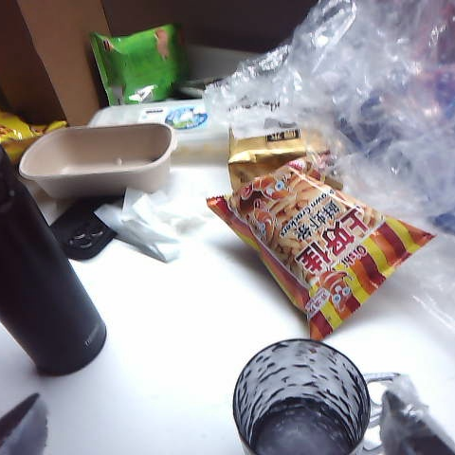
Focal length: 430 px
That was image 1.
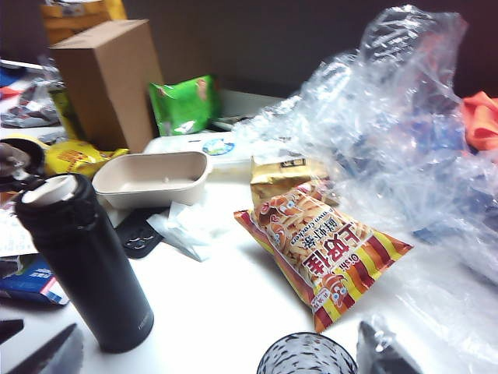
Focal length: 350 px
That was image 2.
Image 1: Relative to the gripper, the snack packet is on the right.
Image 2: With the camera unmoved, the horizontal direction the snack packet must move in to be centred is left.
